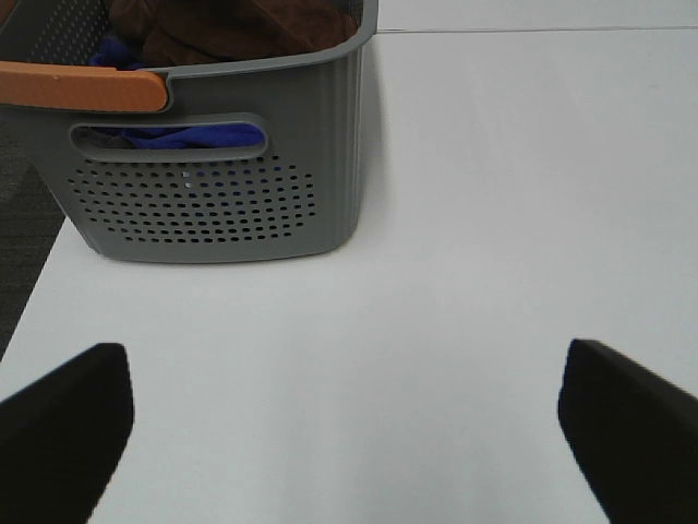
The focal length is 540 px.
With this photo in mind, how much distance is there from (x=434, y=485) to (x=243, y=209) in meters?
0.224

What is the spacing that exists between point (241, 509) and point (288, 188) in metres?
0.207

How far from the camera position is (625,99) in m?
0.585

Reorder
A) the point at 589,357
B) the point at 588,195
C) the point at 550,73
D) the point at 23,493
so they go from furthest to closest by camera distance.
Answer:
the point at 550,73 > the point at 588,195 > the point at 589,357 > the point at 23,493

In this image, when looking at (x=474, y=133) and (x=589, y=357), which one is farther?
(x=474, y=133)

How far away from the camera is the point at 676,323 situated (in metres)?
0.403

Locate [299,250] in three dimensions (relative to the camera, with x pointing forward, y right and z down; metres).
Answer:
(0.439, -0.039, 0.010)

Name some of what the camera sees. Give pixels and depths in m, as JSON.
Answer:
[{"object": "grey basket", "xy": [218, 207], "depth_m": 0.389}, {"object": "towel", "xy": [252, 27], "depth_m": 0.472}]

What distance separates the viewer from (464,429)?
35.6 centimetres

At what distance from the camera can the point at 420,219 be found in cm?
47.9

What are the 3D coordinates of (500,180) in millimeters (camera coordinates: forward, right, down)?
(510, 145, -54)

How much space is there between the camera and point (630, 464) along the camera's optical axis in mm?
97

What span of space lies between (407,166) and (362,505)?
31.0 cm

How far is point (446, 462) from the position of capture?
34.2 centimetres

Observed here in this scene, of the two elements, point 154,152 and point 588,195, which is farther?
point 588,195

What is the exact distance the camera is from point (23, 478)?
0.082 meters

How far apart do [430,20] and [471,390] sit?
20.23 inches

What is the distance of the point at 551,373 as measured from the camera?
380 mm
